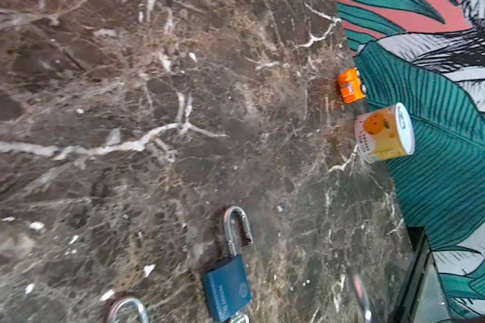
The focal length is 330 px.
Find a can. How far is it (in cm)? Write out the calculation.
Pixel: (385, 139)
Edges: (378, 109), (389, 158)
Size in the image = √((389 - 378)² + (158 - 109)²) = 50 px
Real size ≈ 7.0 cm
Distance from the camera = focal length × real size / size in the image = 330 × 7.0 / 50 = 46.2 cm
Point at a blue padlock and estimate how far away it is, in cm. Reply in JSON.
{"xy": [227, 288], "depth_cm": 24.0}
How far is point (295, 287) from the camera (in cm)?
32.1
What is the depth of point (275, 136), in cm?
34.6
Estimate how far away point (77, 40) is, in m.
0.207
